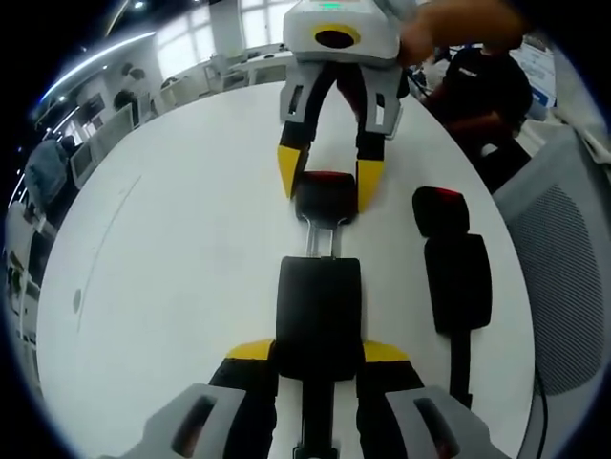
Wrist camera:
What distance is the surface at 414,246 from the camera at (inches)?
6.3 inches
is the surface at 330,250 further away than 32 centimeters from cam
nope
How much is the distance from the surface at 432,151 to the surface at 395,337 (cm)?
26.6 centimeters
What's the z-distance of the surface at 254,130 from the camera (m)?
0.280 meters
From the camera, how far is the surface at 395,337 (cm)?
12.5 centimeters
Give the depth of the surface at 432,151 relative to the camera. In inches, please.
9.6 inches
